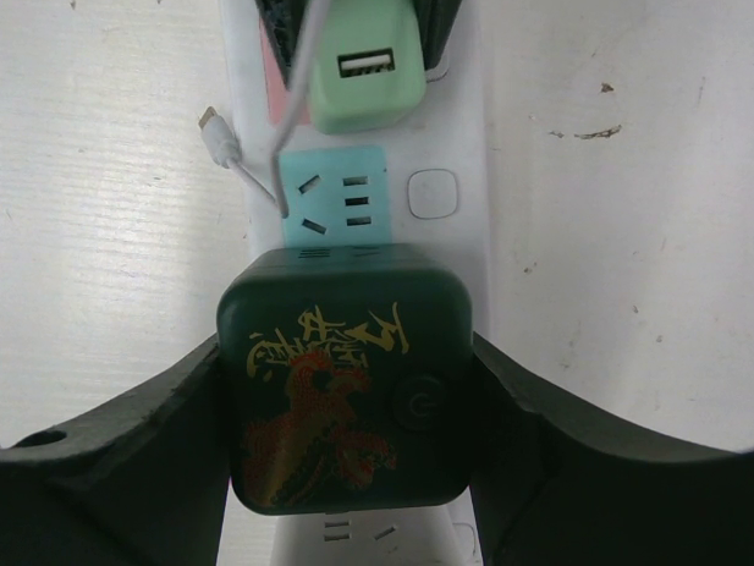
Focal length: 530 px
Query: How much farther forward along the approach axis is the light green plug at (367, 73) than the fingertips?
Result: 2.7 cm
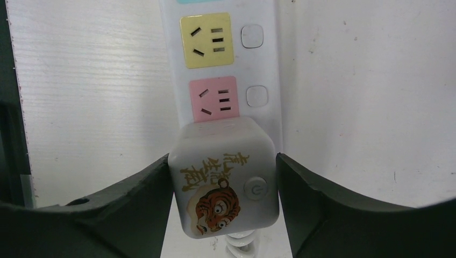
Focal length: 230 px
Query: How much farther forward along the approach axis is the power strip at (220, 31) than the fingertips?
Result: 7.0 cm
